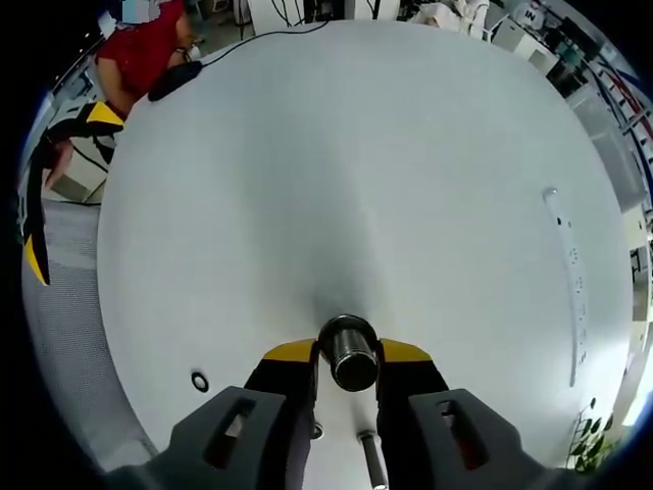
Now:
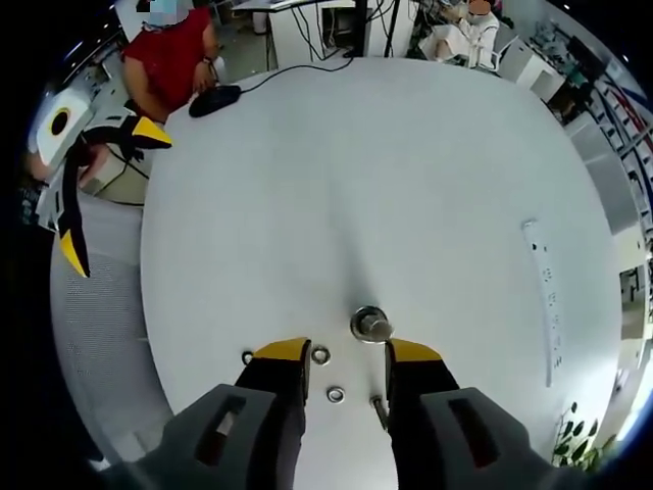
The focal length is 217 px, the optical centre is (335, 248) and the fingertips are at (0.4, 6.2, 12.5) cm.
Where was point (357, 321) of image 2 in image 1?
[332, 335]
